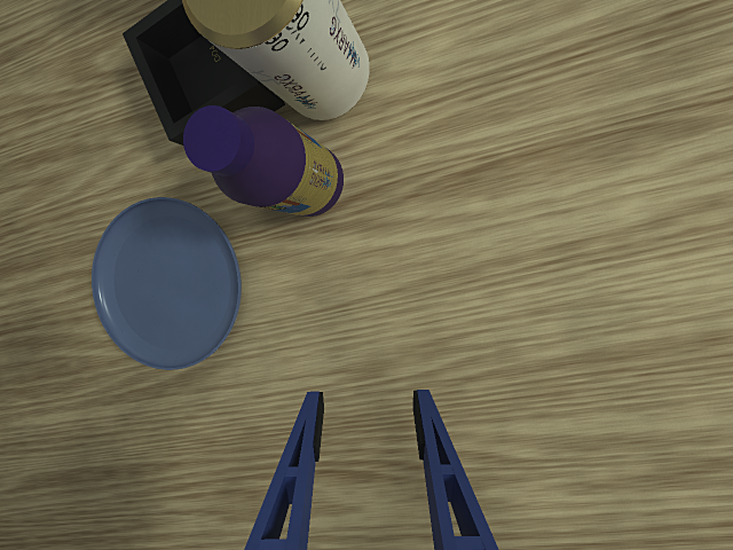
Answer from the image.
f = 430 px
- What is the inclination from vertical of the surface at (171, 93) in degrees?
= 0
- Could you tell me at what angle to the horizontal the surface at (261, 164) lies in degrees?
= 61
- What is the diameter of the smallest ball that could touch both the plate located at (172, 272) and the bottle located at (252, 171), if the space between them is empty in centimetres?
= 4.9
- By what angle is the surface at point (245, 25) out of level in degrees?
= 1
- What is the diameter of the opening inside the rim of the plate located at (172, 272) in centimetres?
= 13.4
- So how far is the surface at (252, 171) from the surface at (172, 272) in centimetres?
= 17.4
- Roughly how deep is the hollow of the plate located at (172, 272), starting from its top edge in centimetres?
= 0.9
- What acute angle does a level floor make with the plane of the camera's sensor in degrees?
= 14
